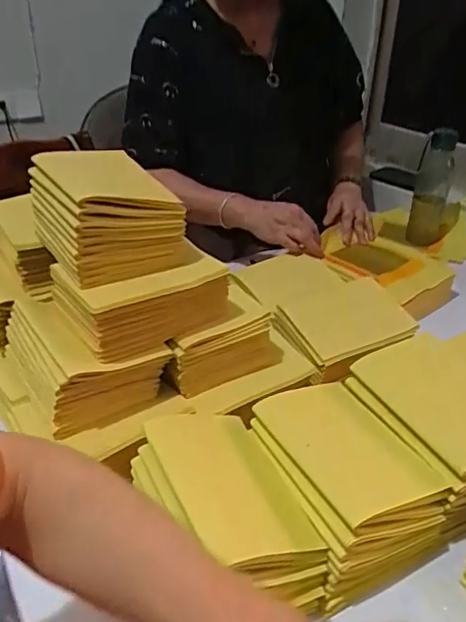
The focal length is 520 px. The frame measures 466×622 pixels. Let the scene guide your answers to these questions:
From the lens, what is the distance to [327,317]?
71.3 centimetres

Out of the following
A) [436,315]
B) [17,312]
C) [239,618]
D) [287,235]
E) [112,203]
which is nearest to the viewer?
[239,618]

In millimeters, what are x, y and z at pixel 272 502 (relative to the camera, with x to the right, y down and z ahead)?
(38, 186, 503)

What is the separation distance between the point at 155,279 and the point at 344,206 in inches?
23.56

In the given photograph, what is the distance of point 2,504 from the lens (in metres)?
0.277

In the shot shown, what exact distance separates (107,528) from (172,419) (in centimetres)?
19.6

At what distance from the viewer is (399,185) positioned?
141.8 centimetres

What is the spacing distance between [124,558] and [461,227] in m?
1.054

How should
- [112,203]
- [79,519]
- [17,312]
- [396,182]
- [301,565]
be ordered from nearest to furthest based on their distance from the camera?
[79,519]
[301,565]
[112,203]
[17,312]
[396,182]

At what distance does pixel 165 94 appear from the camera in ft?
3.060

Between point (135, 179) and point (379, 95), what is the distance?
1128 millimetres

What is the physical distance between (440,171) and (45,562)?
103.0cm

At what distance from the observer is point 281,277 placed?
0.842m

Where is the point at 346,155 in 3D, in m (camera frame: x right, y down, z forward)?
(0.269, -0.368, 1.212)

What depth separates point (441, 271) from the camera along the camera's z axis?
2.872 ft

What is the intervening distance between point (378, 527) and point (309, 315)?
1.101ft

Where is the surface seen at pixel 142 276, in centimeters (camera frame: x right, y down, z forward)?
(-9.6, -3.6, 54.1)

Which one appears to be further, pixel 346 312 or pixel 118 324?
pixel 346 312

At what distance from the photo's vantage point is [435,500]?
1.489 ft

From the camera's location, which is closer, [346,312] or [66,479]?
[66,479]

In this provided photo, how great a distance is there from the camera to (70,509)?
12.15 inches

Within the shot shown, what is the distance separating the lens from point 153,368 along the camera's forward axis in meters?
0.551

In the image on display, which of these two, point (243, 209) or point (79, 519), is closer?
point (79, 519)
